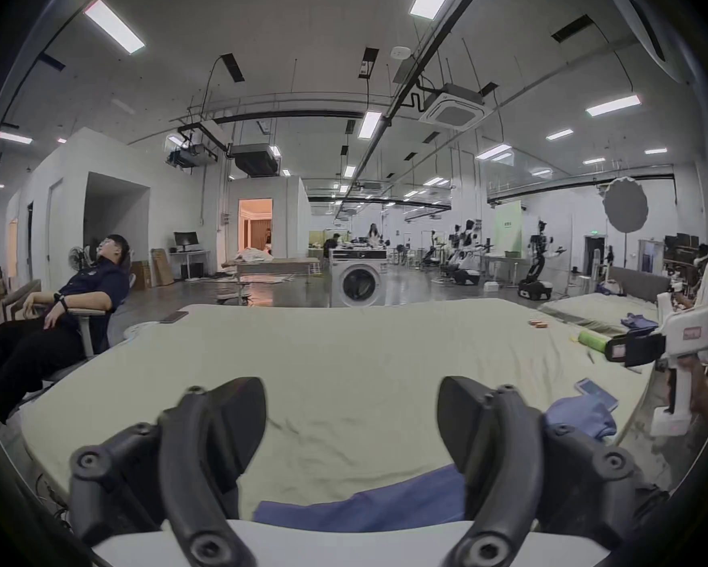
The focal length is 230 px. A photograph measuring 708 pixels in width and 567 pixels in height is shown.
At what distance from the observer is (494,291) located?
428.2cm

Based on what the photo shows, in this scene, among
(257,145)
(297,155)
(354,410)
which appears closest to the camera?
(354,410)

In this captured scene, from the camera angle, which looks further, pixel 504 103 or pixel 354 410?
pixel 504 103

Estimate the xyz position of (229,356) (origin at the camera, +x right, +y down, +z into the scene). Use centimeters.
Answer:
(-37.7, 22.6, 60.5)

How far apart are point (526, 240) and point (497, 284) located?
61.70 inches

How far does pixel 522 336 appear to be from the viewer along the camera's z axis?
75.8 centimetres

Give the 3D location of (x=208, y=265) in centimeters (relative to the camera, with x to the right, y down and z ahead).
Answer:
(-431.0, -51.6, 586.2)

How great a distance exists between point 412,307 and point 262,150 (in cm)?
586.4

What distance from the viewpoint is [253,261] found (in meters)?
2.152

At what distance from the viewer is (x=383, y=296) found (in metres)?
2.492

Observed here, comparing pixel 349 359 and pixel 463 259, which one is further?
pixel 463 259

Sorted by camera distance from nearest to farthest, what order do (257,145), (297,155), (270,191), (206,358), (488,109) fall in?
(206,358), (488,109), (257,145), (270,191), (297,155)

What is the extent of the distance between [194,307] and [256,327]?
0.489m

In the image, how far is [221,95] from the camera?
166.97 inches

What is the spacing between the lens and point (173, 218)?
4.594 m

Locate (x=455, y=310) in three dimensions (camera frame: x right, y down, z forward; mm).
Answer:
(550, 147, 1154)

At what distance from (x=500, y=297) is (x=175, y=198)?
8.062 meters

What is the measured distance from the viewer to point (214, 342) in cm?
68.3

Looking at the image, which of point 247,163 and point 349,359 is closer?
point 349,359

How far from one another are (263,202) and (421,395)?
7864 mm

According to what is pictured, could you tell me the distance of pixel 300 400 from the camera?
1.505 ft

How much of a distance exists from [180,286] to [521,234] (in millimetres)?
8104

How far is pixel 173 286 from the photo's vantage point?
13.933 feet
